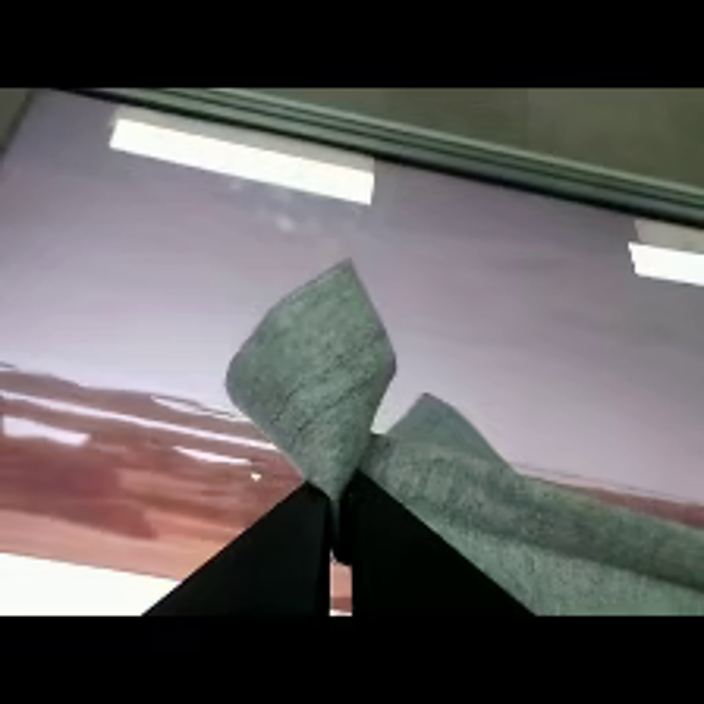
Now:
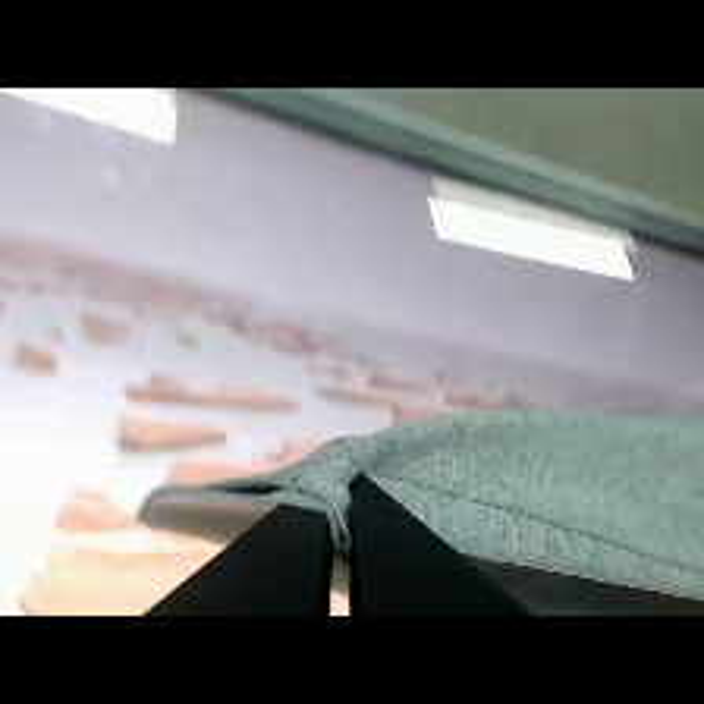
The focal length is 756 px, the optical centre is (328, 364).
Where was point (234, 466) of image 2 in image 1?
hidden
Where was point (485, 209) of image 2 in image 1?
[690, 248]
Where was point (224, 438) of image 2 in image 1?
hidden
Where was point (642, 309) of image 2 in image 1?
out of view
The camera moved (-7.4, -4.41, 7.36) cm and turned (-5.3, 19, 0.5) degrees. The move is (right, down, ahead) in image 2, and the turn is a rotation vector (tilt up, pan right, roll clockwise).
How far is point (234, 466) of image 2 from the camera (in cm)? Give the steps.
Match in image 1: hidden, so can't triangulate
Depth by eye ≈ 64.4 cm
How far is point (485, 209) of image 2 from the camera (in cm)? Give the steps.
Match in image 1: (690, 248)
Lens distortion: small
Corrected for the turn = (690, 248) rotated by (5.3, -19, -0.5) degrees = (418, 187)
Parallax in x = 418 - 485 = -67 px
Pixels from centre = 418 - 328 = 90 px
Depth = (focal length * move right - pixels from centre * move ahead) / parallax = (756 * (-7.4) - 90 * 7.36) / (-67) = (-5594.4 - 662.4) / (-67) = -6256.8 / (-67) = 93.4 cm
